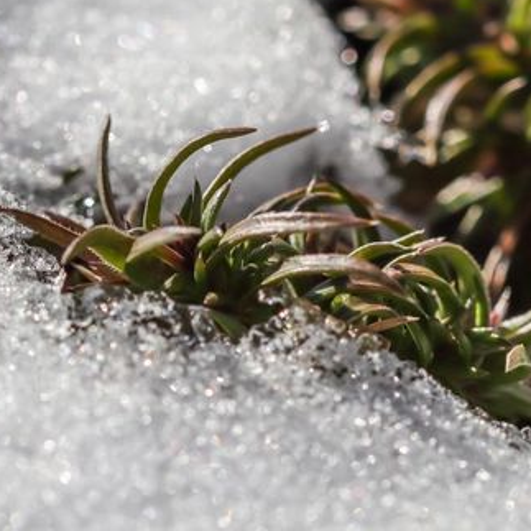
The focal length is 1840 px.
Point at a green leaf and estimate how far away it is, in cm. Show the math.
Position in the image: (288, 226)
Edge pixels: (224, 234), (370, 221)
Size in pixels = √((370 − 224)² + (234 − 221)²) = 147 px
Real size ≈ 1.8 cm
Distance from the camera = focal length × real size / size in pixels = 1840 × 1.8 / 147 = 22.5 cm
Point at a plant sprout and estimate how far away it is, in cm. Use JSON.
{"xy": [323, 273], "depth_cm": 23.0}
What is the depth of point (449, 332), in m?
0.242
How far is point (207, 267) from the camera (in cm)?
23.3
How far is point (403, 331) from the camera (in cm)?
23.9
